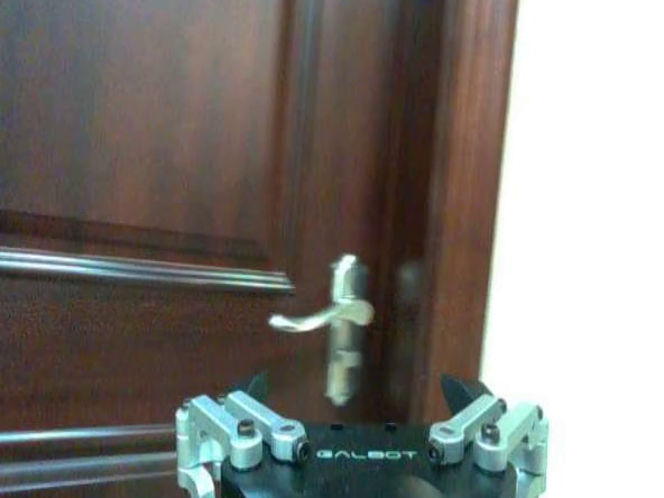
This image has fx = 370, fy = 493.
Determine whether the silver door handle is located at a distance greater than 0.23 m from the camera. Answer in JSON.
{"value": true}
Quick one: depth of the spot at pixel [175, 311] in meters? Answer in JSON.
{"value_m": 0.453}
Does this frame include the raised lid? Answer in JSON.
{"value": false}
